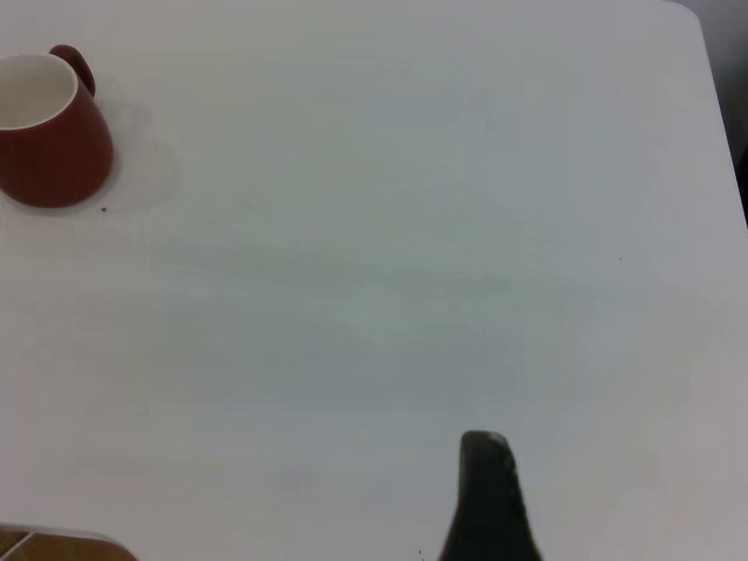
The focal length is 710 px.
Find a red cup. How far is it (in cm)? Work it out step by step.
Position in the image: (53, 146)
Edge pixels: (56, 46), (56, 207)
Size in pixels = 207 − 46 = 161 px
Physical size ≈ 12.4 cm
Distance = focal length × physical size ÷ size in pixels = 710 × 12.4 ÷ 161 = 54.7 cm
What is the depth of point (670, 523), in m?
0.458
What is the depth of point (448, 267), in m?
0.548
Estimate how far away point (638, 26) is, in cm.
68.9
